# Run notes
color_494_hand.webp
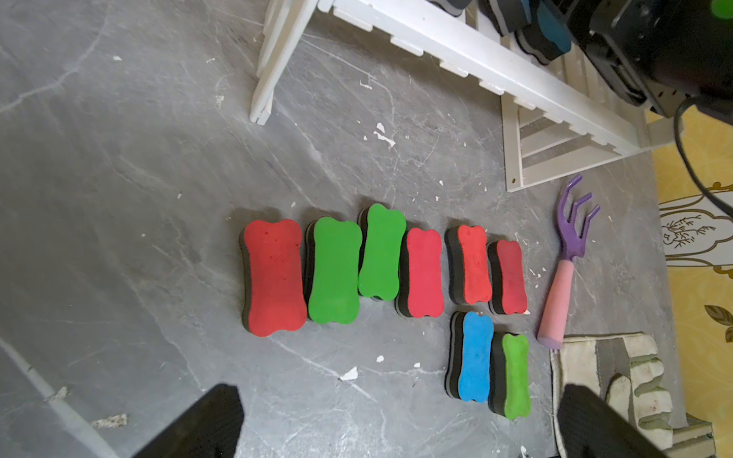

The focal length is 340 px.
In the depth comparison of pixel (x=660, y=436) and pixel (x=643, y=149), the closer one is pixel (x=643, y=149).
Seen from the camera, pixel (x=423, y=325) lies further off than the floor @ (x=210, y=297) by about 74 mm.
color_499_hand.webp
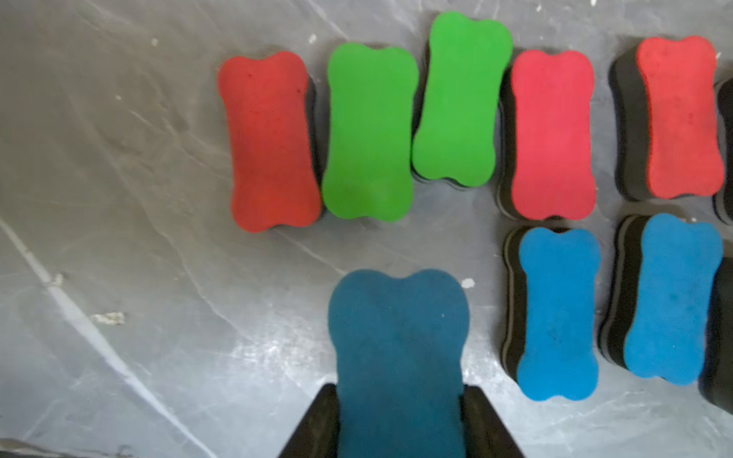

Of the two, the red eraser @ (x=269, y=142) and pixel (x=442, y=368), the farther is the red eraser @ (x=269, y=142).
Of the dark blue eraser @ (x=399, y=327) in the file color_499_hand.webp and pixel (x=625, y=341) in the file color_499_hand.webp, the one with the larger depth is pixel (x=625, y=341) in the file color_499_hand.webp.
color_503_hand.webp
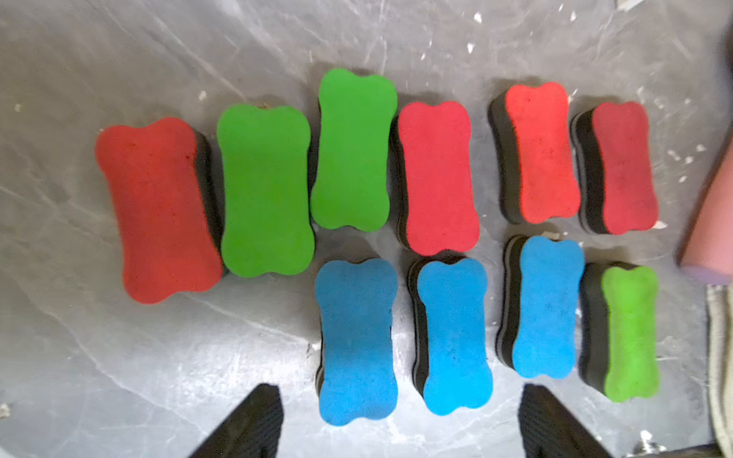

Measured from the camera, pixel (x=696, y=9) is 210 mm away.
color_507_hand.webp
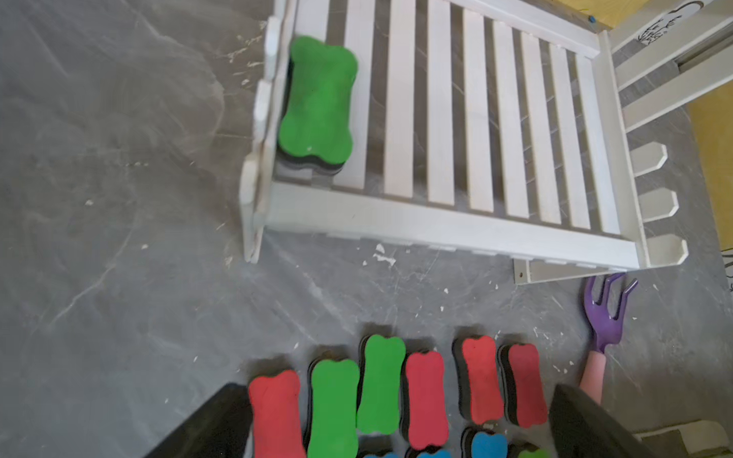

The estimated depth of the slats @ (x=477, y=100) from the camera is 247 mm.
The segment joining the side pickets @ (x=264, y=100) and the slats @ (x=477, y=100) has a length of 164 mm.
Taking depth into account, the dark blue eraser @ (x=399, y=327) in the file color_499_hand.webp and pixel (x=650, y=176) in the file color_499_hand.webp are 139 mm apart.
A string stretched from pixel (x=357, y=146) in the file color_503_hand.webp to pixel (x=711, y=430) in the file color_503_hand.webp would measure 294 mm.
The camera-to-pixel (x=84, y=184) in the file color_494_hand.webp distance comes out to 213 mm.
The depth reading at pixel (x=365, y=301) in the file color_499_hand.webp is 98 mm.
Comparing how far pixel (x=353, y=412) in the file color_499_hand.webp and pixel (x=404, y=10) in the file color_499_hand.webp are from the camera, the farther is pixel (x=404, y=10) in the file color_499_hand.webp.
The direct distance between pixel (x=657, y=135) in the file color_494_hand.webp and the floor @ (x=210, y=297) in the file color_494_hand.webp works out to 362 mm.
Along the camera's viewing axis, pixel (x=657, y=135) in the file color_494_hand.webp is 259 mm out.
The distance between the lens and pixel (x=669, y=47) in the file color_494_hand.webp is 146 mm.
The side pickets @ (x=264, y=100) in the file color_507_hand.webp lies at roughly 156 mm from the camera.
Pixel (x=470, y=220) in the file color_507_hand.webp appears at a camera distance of 210 mm.
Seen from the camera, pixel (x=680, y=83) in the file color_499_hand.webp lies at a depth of 142 mm.
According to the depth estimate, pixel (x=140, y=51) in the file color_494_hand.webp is 236 mm from the camera.
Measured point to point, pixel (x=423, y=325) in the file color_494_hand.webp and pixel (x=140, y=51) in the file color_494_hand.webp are 290 mm apart.
